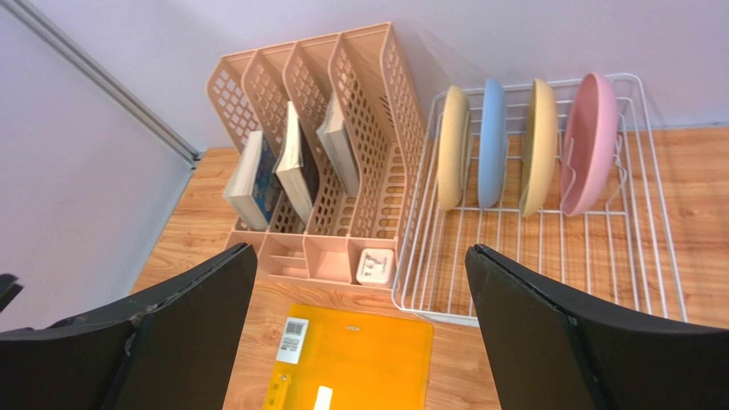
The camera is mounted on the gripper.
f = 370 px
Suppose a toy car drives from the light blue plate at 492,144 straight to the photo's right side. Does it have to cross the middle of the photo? no
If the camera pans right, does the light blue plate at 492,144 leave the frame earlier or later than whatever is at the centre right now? later
